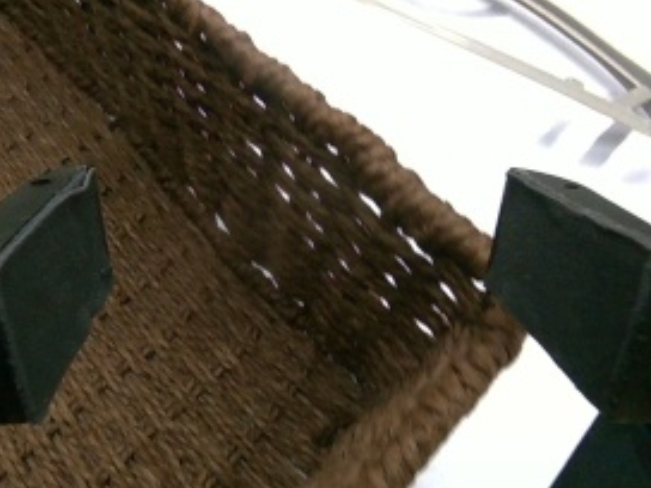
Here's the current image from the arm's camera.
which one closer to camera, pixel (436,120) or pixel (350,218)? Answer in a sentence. Looking at pixel (436,120) and pixel (350,218), the camera sits closer to pixel (350,218).
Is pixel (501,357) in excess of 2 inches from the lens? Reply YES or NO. YES
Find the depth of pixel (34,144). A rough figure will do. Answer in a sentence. The z-distance from the camera to pixel (34,144) is 10 inches.
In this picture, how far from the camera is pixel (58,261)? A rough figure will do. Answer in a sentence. Pixel (58,261) sits 3 inches from the camera.
